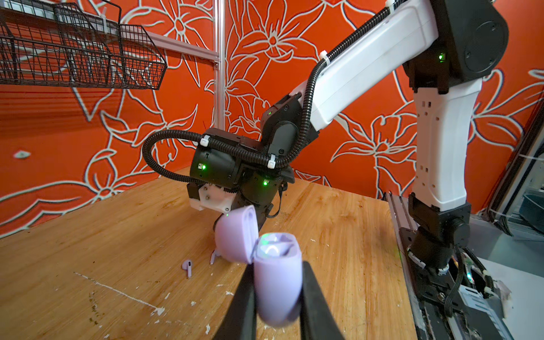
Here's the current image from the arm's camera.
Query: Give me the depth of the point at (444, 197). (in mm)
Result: 321 mm
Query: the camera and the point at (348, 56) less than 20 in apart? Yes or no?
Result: yes
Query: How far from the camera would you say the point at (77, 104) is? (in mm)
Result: 445 mm
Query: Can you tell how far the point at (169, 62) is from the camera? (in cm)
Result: 62.3 cm
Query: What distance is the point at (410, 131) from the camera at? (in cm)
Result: 61.7 cm
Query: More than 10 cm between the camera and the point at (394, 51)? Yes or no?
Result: yes
